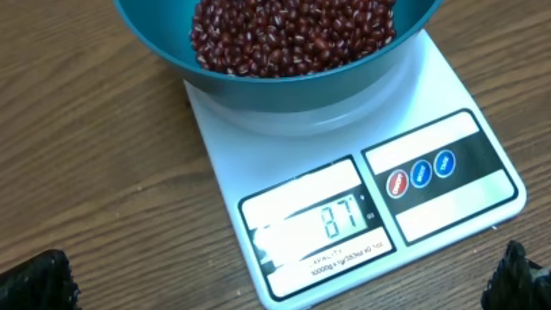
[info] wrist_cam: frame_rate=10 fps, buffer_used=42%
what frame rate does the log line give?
10 fps

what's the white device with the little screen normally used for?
it's used for weighing things like food.

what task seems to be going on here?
weighing beans in a bowl

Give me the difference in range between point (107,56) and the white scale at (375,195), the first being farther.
7.9 centimetres

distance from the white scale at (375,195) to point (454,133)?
5.7 centimetres

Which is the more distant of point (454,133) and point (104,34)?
Point (104,34)

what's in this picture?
a teal bowl of small dark red beans sits on a white digital kitchen scale on a wooden surface, with black gripper tips at the bottom corners.

